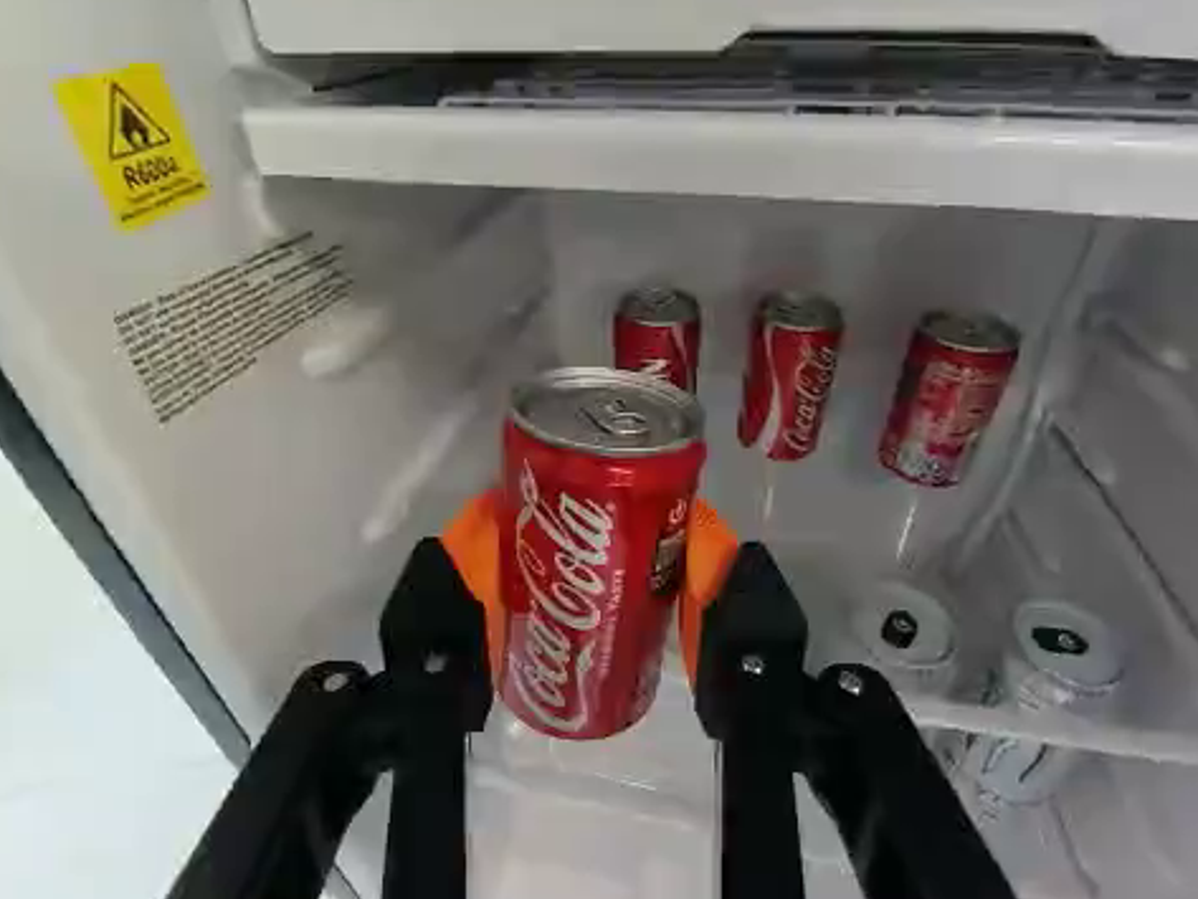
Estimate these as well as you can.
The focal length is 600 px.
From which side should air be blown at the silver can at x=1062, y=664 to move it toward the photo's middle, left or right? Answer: right
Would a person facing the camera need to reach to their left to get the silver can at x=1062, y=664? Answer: yes
